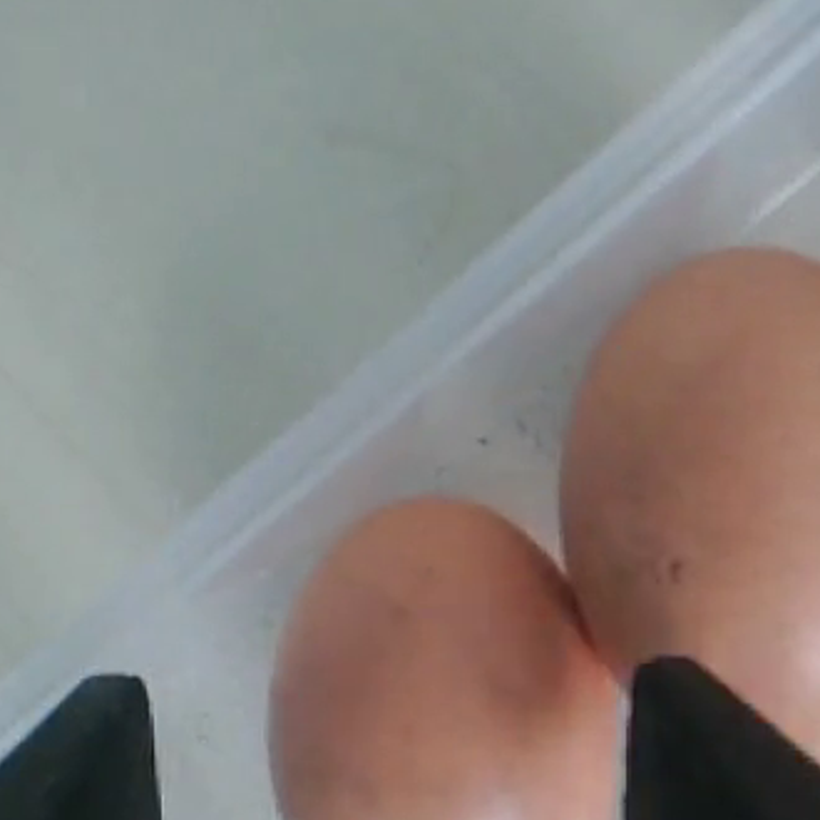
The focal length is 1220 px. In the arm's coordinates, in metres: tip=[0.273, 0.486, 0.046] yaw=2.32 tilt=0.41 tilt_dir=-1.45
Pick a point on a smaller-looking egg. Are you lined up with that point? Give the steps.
Smaller-looking egg: at (441, 739)
Going straight down, the gripper lands at: (424, 719)
Offset right in the picture ≈ 0.001 m
Offset up in the picture ≈ -0.001 m
Picture right, in the arm's axes = (cos(yaw), sin(yaw)) = (cos(2.32), sin(2.32)) = (-0.681, 0.732)
Picture up, in the arm's axes = (-sin(yaw), cos(yaw)) = (-0.732, -0.681)
Move = offset right · picture right + offset up · picture up = 0.001 · (-0.681, 0.732) + (-0.001) · (-0.732, -0.681) = (0.000, 0.001) m
Goal = tip + move = (0.273, 0.486) + (0.000, 0.001) = (0.273, 0.487) m
Length of the move = √(0.000² + 0.001²) = 0.001 m
Lined up (within 0.02 m)? 0.001 < 0.02, so yes
